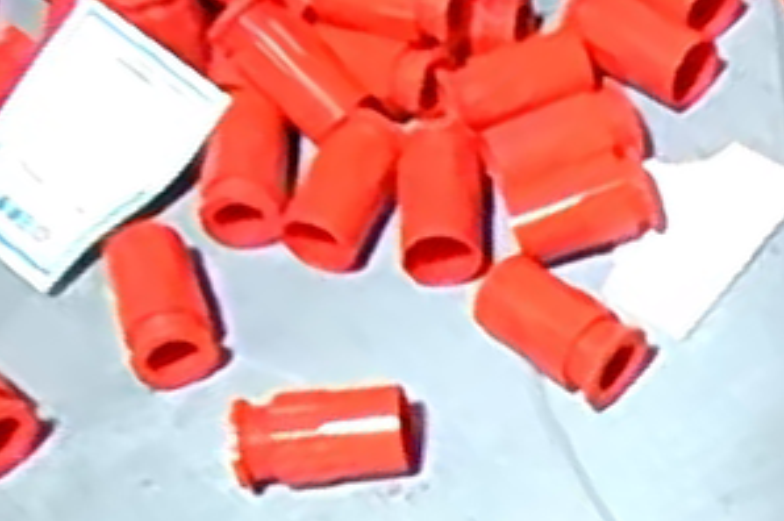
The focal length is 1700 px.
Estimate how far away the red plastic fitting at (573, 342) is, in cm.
47.0
